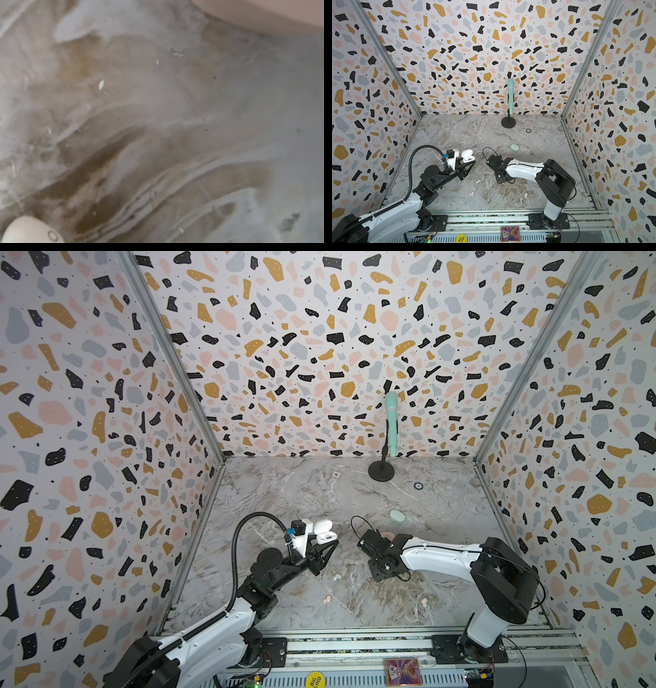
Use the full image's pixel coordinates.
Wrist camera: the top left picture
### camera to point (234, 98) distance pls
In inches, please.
Roughly 4.0 in from the viewpoint.

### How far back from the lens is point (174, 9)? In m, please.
Close to 0.089 m.

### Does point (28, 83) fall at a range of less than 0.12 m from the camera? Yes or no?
yes

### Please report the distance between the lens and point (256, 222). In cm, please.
Estimated at 11.6 cm.

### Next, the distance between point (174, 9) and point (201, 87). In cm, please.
~2.6 cm

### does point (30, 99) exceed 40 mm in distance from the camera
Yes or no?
yes

